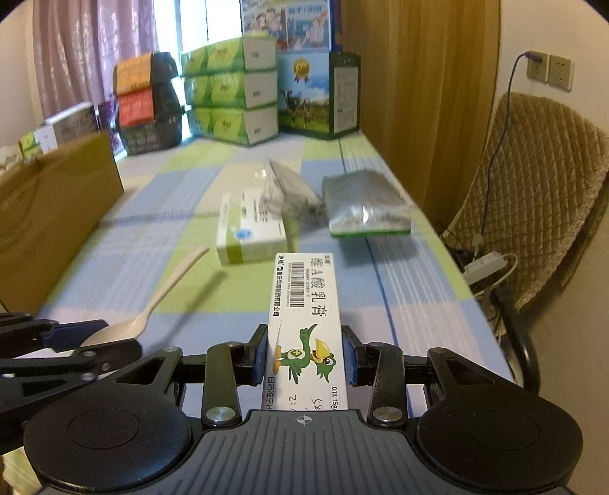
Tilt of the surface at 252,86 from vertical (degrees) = 1
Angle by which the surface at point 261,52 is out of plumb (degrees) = 0
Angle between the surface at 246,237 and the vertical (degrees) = 87
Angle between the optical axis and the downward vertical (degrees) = 52
